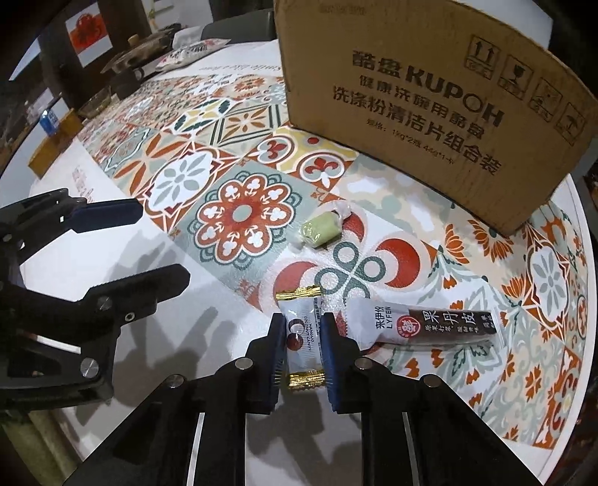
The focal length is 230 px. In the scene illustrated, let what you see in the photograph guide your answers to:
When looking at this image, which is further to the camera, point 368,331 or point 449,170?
point 449,170

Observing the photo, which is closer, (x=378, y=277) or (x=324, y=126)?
(x=378, y=277)

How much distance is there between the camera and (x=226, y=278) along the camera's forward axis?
0.145 m

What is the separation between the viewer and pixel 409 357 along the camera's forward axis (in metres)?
0.115

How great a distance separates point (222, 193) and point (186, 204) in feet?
0.115

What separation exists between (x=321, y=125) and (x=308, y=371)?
19.2 cm

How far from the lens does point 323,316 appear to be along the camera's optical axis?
0.114 meters

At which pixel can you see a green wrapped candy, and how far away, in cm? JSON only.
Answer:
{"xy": [321, 232], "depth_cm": 14.4}

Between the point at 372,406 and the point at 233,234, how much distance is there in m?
0.138

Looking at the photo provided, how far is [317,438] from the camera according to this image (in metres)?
0.100

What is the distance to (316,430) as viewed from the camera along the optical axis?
10.2cm

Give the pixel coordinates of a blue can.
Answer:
(49, 122)

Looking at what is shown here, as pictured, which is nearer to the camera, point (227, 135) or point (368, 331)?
point (368, 331)

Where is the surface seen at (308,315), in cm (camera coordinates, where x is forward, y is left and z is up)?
(12.0, -0.3, -3.1)

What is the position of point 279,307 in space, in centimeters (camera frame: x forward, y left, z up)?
(13.4, 1.4, -3.0)

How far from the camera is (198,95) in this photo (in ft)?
0.940

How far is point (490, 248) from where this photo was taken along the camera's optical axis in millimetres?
139

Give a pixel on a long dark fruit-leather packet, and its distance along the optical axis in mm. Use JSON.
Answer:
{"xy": [430, 325], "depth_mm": 105}

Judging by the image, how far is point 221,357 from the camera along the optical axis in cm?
12.3

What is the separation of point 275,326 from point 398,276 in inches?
3.25
